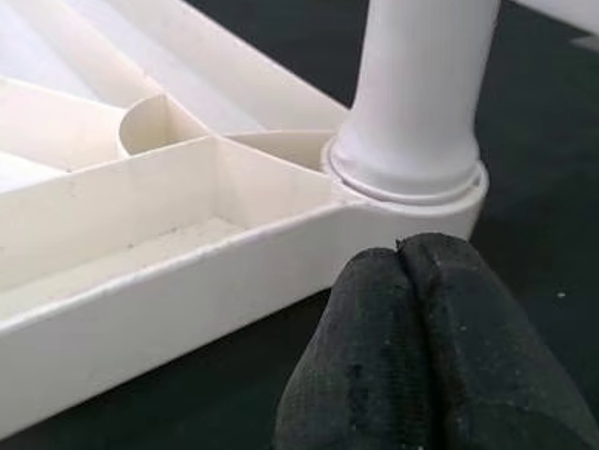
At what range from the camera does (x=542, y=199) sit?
0.921ft

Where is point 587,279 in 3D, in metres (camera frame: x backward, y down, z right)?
(-0.235, 0.021, 0.111)

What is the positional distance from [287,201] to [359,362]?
16.4 cm

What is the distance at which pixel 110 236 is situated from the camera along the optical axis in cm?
22.8

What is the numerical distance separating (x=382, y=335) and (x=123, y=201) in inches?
6.76

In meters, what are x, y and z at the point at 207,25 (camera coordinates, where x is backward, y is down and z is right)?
(-0.334, -0.106, -0.049)

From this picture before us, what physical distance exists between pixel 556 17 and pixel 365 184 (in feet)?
1.293

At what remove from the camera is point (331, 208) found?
201 mm

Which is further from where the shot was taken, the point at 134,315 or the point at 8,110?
the point at 8,110

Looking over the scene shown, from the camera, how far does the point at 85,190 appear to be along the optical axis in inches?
8.45

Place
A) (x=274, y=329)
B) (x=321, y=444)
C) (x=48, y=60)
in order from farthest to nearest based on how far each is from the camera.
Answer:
(x=48, y=60), (x=274, y=329), (x=321, y=444)

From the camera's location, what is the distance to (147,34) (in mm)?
389

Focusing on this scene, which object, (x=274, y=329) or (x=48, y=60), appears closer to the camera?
(x=274, y=329)

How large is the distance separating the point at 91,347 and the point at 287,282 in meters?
0.062

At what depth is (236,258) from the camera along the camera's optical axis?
183 mm

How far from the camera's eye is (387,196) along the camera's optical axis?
20.8cm

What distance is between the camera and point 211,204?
0.248m

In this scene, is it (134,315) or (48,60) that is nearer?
(134,315)

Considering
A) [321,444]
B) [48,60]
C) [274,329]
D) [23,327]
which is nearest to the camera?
[321,444]

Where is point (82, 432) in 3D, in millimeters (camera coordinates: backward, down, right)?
(-178, 56, -58)

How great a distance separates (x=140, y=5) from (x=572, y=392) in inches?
14.89

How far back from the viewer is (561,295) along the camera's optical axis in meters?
0.228

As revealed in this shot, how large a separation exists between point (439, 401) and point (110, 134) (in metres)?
0.215
